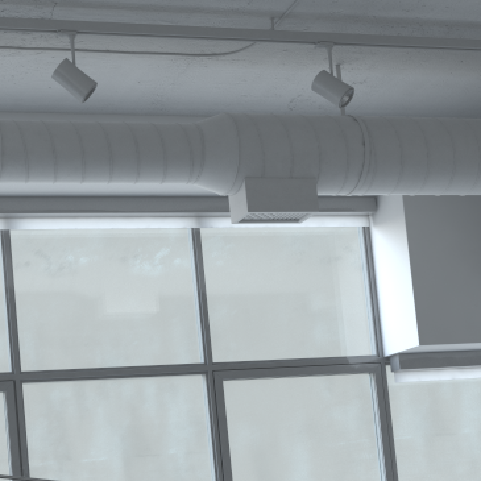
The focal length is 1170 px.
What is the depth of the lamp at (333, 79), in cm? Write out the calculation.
Edges: (327, 44), (342, 112)
Physical size ≈ 25.4 cm
Size in the image = √((342 - 327)² + (112 - 44)²) = 70 px
Depth = focal length · physical size / size in the image = 1170 · 25.4 / 70 = 424.5 cm
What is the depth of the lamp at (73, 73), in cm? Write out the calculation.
Edges: (70, 36), (94, 90)
Physical size ≈ 20.2 cm
Size in the image = √((94 - 70)² + (90 - 36)²) = 59 px
Depth = focal length · physical size / size in the image = 1170 · 20.2 / 59 = 400.6 cm
